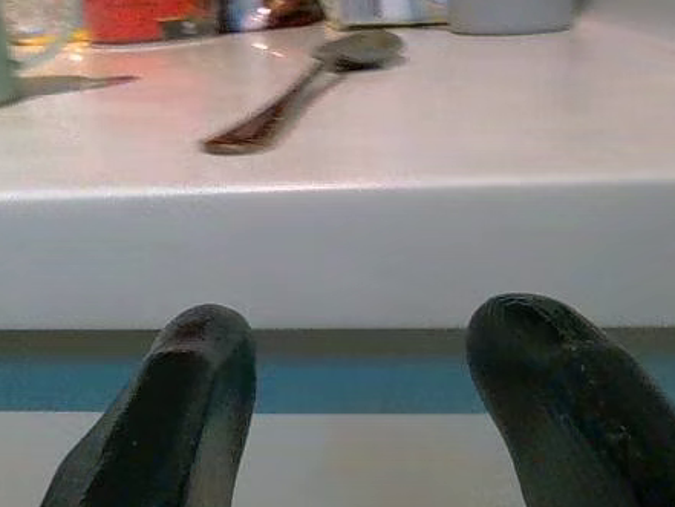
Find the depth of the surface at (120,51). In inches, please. 16.7 inches
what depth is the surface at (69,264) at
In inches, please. 5.2 inches
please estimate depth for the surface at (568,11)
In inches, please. 14.4 inches
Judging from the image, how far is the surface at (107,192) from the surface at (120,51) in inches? 13.3 inches
